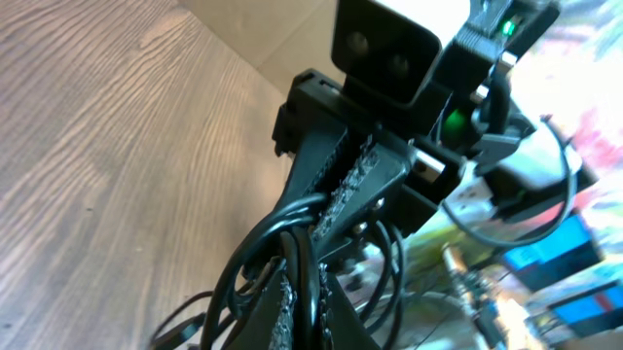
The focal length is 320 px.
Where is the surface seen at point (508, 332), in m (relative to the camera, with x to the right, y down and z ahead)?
(0.779, 0.627, 1.245)

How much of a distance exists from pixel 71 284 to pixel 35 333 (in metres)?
0.050

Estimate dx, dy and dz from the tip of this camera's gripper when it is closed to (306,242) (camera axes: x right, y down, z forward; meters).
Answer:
(-0.001, -0.013, 0.004)

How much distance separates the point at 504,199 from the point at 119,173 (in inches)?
20.42

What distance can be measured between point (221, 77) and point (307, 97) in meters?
0.644

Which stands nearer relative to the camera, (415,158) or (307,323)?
(307,323)

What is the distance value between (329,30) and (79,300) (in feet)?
2.449

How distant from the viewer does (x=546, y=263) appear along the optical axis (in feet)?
4.447

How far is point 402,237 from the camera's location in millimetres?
174

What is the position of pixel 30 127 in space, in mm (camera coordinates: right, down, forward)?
(-330, -56, 367)

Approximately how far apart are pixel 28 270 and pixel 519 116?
457 millimetres

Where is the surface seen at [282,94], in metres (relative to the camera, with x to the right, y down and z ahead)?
(-0.087, -0.237, 0.931)

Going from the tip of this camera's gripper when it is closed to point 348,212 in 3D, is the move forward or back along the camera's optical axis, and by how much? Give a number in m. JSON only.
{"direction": "forward", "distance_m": 0.034}

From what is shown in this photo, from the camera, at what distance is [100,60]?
1.617 ft

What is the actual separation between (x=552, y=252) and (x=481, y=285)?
1.051ft

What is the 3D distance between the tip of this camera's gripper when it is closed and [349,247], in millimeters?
73

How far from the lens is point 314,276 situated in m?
0.086

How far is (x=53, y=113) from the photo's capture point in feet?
1.297

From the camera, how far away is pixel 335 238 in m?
0.138

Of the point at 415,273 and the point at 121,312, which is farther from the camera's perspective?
the point at 415,273

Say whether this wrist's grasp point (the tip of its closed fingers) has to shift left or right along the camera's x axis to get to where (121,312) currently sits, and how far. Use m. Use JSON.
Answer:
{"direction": "left", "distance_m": 0.210}

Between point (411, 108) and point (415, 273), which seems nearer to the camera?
point (411, 108)

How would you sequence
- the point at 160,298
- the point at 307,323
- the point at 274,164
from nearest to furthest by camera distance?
the point at 307,323 → the point at 160,298 → the point at 274,164

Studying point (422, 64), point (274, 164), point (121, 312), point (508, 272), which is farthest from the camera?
point (508, 272)

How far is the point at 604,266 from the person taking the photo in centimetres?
124.8

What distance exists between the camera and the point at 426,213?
0.545 feet

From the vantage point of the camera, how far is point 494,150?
0.241m
